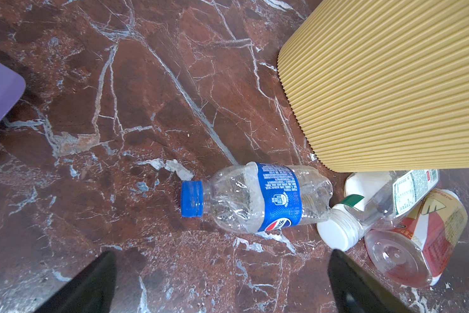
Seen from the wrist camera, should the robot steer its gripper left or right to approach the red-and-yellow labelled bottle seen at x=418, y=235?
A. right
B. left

A

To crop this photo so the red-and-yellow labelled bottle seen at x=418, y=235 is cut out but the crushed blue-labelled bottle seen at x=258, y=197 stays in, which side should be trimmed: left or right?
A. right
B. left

A

